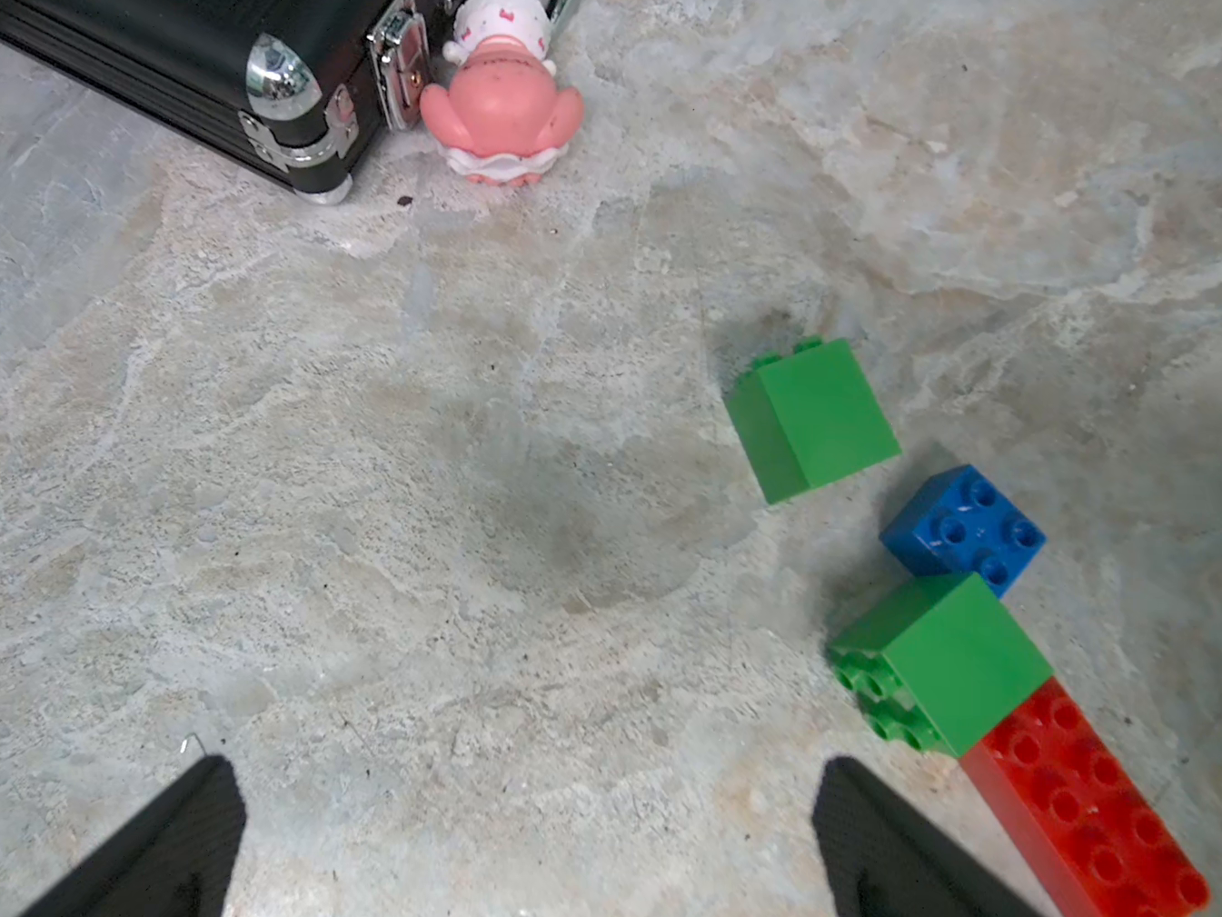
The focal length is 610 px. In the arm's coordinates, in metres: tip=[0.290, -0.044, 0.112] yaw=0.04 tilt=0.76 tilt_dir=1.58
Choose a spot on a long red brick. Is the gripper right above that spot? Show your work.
Long red brick: at (1092, 824)
Spot straight below the gripper: (517, 699)
Error right in the picture ≈ 0.166 m
Error up in the picture ≈ -0.032 m
Picture right, in the arm's axes = (cos(yaw), sin(yaw)) = (cos(0.04), sin(0.04)) = (0.999, 0.040)
Picture up, in the arm's axes = (-sin(yaw), cos(yaw)) = (-0.040, 0.999)
Move = error right · picture right + error up · picture up = 0.166 · (0.999, 0.040) + (-0.032) · (-0.040, 0.999) = (0.167, -0.025) m
New position = tip + move = (0.290, -0.044) + (0.167, -0.025) = (0.457, -0.069) m
Distance to move = √(0.167² + (-0.025)²) = 0.169 m
Lined up (within 0.02 m)? 0.169 ≥ 0.02, so no
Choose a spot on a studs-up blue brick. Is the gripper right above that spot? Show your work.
Studs-up blue brick: at (965, 523)
Spot straight below the gripper: (517, 699)
Error right in the picture ≈ 0.143 m
Error up in the picture ≈ 0.049 m
Picture right, in the arm's axes = (cos(yaw), sin(yaw)) = (cos(0.04), sin(0.04)) = (0.999, 0.040)
Picture up, in the arm's axes = (-sin(yaw), cos(yaw)) = (-0.040, 0.999)
Move = error right · picture right + error up · picture up = 0.143 · (0.999, 0.040) + 0.049 · (-0.040, 0.999) = (0.141, 0.055) m
New position = tip + move = (0.290, -0.044) + (0.141, 0.055) = (0.431, 0.011) m
Distance to move = √(0.141² + 0.055²) = 0.151 m
Lined up (within 0.02 m)? 0.151 ≥ 0.02, so no
